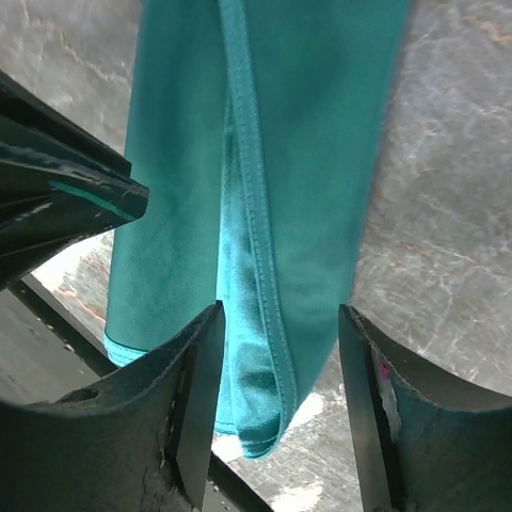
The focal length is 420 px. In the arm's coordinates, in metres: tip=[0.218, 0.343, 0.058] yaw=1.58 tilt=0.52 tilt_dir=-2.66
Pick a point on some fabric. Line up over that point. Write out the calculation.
Fabric: at (260, 95)
Where the gripper would land: (297, 282)
Offset right in the picture ≈ -0.014 m
Offset up in the picture ≈ 0.071 m
Picture right, in the arm's axes = (cos(yaw), sin(yaw)) = (cos(1.58), sin(1.58)) = (-0.009, 1.000)
Picture up, in the arm's axes = (-sin(yaw), cos(yaw)) = (-1.000, -0.009)
Move = offset right × picture right + offset up × picture up = -0.014 × (-0.009, 1.000) + 0.071 × (-1.000, -0.009) = (-0.071, -0.015) m
Target = tip + move = (0.218, 0.343) + (-0.071, -0.015) = (0.147, 0.328) m
Distance to move = √((-0.071)² + (-0.015)²) = 0.073 m
Lined up to begin with (within 0.02 m)? 0.073 ≥ 0.02, so no
